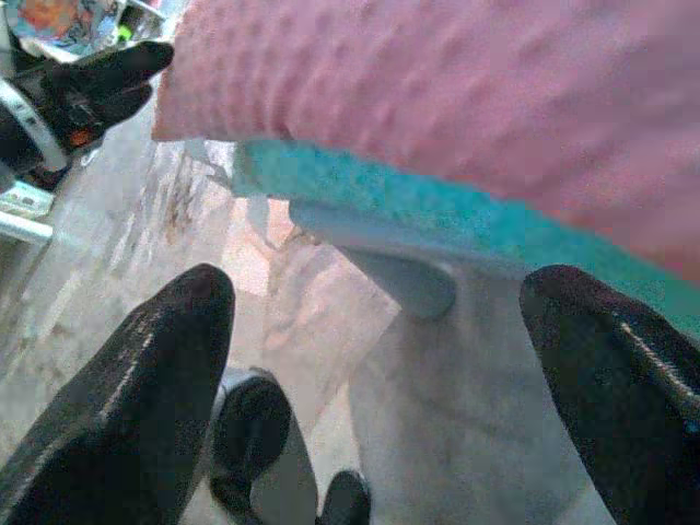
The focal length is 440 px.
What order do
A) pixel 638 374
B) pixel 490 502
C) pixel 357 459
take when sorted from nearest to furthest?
pixel 638 374
pixel 490 502
pixel 357 459

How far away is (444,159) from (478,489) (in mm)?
539

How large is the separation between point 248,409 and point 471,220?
0.258 m

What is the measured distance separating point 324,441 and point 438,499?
0.208 metres

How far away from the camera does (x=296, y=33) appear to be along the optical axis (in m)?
0.200

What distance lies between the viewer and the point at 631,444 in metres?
0.066

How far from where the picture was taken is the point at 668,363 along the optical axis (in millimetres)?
62

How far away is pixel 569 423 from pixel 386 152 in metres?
0.131

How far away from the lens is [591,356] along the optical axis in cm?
7.5

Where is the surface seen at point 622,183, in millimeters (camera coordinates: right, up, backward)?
(76, 21, -125)

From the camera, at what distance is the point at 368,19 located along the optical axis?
0.169 m

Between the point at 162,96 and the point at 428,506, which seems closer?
the point at 162,96

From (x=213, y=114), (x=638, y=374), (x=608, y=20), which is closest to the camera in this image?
(x=638, y=374)

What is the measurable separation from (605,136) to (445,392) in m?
0.557

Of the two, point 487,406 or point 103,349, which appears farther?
point 487,406

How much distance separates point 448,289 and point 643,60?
554 mm

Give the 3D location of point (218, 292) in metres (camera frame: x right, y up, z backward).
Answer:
(-0.026, -0.007, -0.088)

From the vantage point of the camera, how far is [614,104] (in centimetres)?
12.0

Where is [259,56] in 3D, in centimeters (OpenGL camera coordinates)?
(-4.6, 10.2, -22.5)

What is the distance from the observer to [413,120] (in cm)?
16.7

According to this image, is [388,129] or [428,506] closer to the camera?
[388,129]

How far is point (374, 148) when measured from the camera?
192mm

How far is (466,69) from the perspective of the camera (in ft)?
0.477
